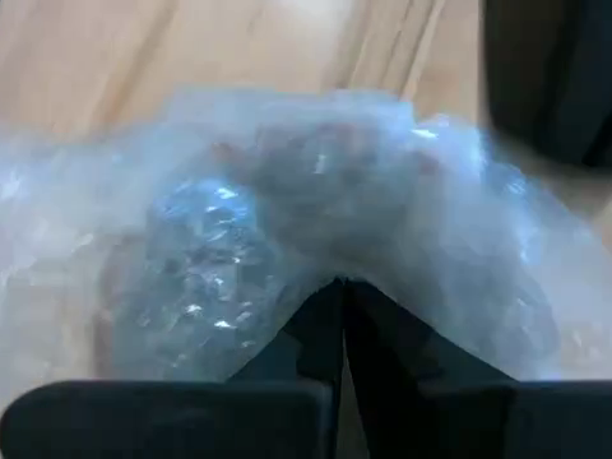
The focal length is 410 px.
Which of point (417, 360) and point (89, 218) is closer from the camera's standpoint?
point (417, 360)

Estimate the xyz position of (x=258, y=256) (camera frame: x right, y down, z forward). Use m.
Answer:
(-0.013, 0.008, 0.118)

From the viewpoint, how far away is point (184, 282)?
4.61 inches

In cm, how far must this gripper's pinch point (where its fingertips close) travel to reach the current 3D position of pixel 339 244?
1.9

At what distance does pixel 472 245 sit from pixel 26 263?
0.419ft

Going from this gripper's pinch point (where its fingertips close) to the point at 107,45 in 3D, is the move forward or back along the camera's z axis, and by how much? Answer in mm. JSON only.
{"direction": "forward", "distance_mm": 33}

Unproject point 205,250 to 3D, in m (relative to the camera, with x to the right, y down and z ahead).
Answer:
(-0.028, 0.006, 0.117)

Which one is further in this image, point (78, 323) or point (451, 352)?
point (78, 323)

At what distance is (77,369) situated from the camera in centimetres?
11.8

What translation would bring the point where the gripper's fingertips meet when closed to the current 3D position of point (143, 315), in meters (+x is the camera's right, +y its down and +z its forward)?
(-0.059, 0.005, 0.008)

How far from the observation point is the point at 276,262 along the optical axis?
11.8cm

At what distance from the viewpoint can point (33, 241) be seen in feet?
0.39

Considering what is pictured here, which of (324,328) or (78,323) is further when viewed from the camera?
(78,323)

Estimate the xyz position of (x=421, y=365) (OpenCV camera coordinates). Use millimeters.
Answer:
(17, 20, 62)

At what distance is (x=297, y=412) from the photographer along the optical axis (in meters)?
0.04

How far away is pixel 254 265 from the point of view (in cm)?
11.8

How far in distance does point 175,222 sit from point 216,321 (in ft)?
0.10

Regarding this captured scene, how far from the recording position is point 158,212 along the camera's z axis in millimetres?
118

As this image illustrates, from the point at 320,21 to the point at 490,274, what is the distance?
0.11 metres

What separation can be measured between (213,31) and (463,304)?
0.12 m

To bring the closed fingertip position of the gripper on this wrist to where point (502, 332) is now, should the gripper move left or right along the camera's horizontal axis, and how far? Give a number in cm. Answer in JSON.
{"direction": "right", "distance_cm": 4.3}

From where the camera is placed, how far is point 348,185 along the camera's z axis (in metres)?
0.12

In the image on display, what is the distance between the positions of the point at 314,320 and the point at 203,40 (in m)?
0.12

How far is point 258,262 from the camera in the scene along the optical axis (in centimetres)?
11.8

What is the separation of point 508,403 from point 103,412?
35mm
